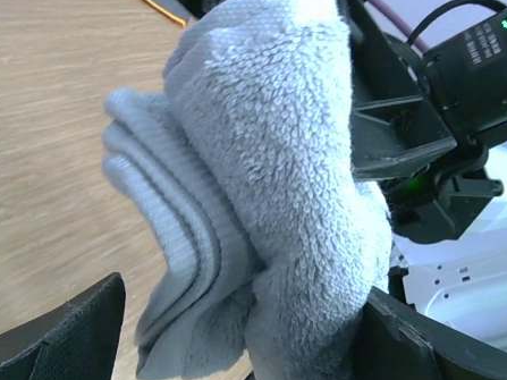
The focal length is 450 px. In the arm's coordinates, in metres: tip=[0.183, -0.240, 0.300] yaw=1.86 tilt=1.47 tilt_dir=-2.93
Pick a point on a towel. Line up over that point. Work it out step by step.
Towel: at (231, 157)
Where the gripper would land: (237, 287)
Error right in the image ≈ -0.035 m
Error up in the image ≈ 0.005 m
Image right, in the arm's axes = (cos(yaw), sin(yaw)) = (cos(1.86), sin(1.86)) = (-0.285, 0.958)
Image up, in the arm's axes = (-sin(yaw), cos(yaw)) = (-0.958, -0.285)
Move = error right × image right + error up × image up = -0.035 × (-0.285, 0.958) + 0.005 × (-0.958, -0.285) = (0.005, -0.035) m
Goal = tip + move = (0.183, -0.240) + (0.005, -0.035) = (0.188, -0.275) m
Distance to move = √(0.005² + (-0.035)²) = 0.035 m
Lined up to begin with (within 0.02 m)? 0.035 ≥ 0.02, so no
